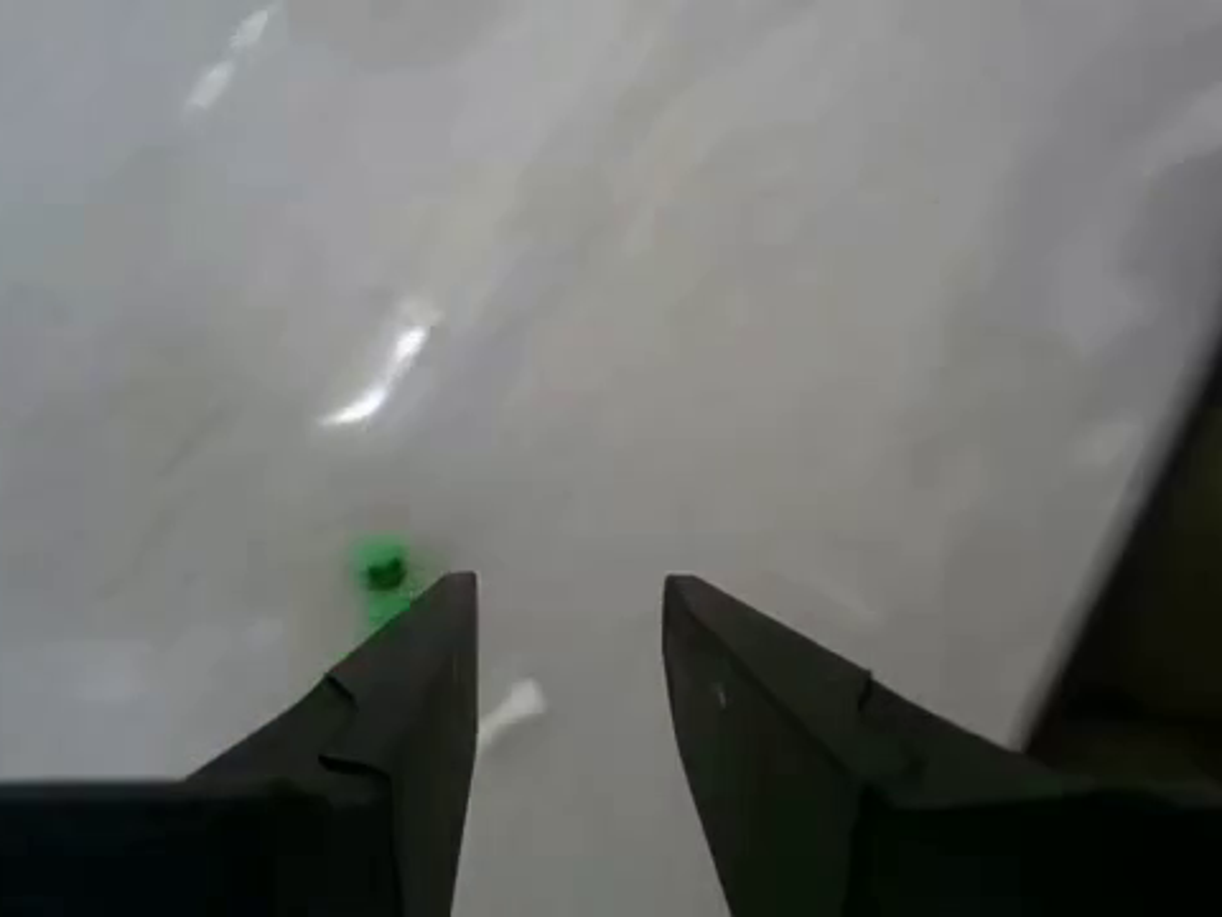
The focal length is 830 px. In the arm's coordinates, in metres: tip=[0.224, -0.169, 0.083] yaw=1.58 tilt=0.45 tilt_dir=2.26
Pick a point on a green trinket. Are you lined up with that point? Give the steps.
Green trinket: at (378, 571)
Spot straight below the gripper: (413, 526)
Offset right in the picture ≈ -0.009 m
Offset up in the picture ≈ -0.009 m
Picture right, in the arm's axes = (cos(yaw), sin(yaw)) = (cos(1.58), sin(1.58)) = (-0.009, 1.000)
Picture up, in the arm's axes = (-sin(yaw), cos(yaw)) = (-1.000, -0.009)
Move = offset right × picture right + offset up × picture up = -0.009 × (-0.009, 1.000) + (-0.009) × (-1.000, -0.009) = (0.009, -0.009) m
Goal = tip + move = (0.224, -0.169) + (0.009, -0.009) = (0.233, -0.178) m
Length of the move = √(0.009² + (-0.009)²) = 0.013 m
Lined up (within 0.02 m)? 0.013 < 0.02, so yes
